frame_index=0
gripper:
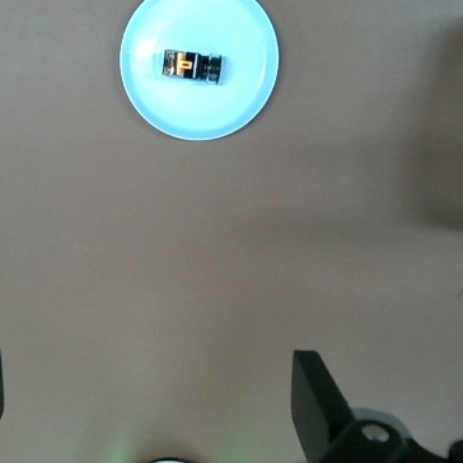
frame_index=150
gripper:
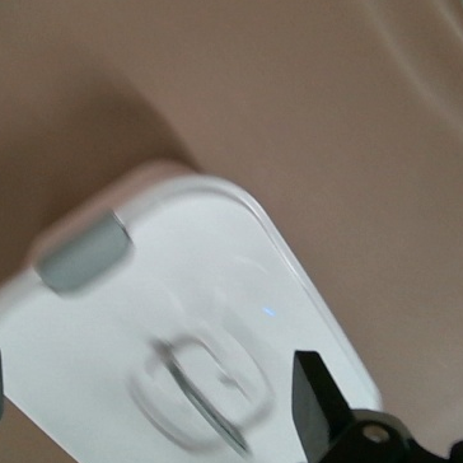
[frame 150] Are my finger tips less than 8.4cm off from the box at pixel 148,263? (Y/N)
N
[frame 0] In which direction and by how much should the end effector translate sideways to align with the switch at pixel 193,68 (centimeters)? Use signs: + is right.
2.7
